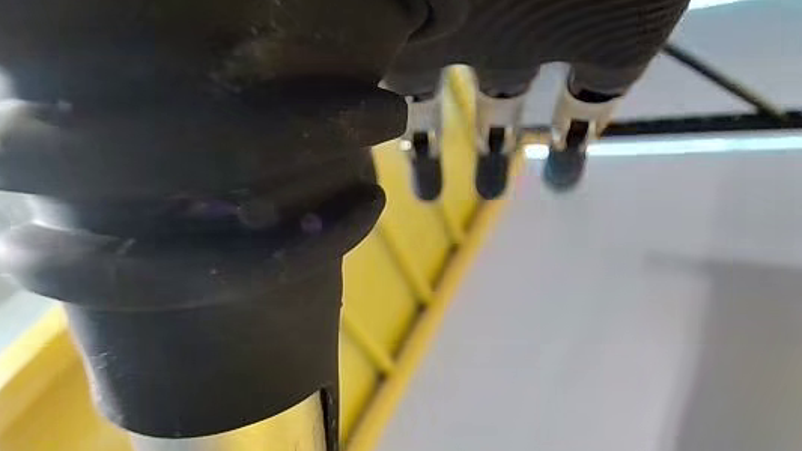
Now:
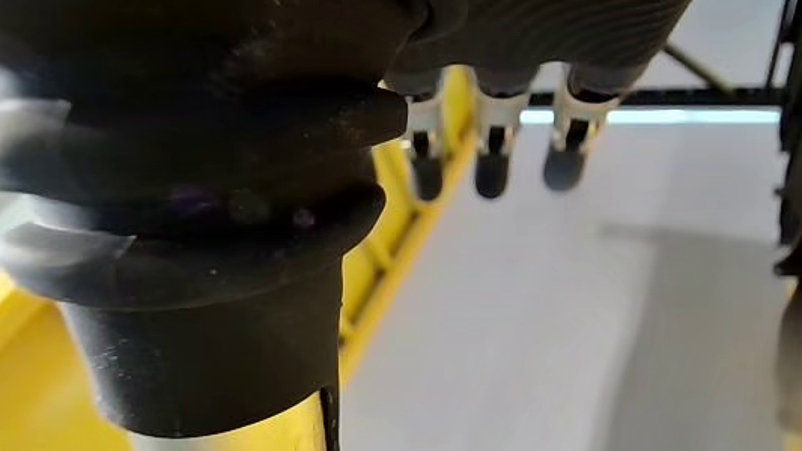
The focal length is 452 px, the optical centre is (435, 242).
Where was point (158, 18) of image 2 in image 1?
on the gripper
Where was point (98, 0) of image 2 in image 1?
on the gripper
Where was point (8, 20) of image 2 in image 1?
on the gripper
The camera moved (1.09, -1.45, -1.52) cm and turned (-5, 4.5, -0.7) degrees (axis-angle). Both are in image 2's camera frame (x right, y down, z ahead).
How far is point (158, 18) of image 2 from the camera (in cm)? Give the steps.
Same point in image 1: it moves with the camera, so can't triangulate
Estimated depth ≈ 4.1 cm
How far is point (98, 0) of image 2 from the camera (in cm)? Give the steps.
Same point in image 1: it moves with the camera, so can't triangulate
Estimated depth ≈ 3.7 cm
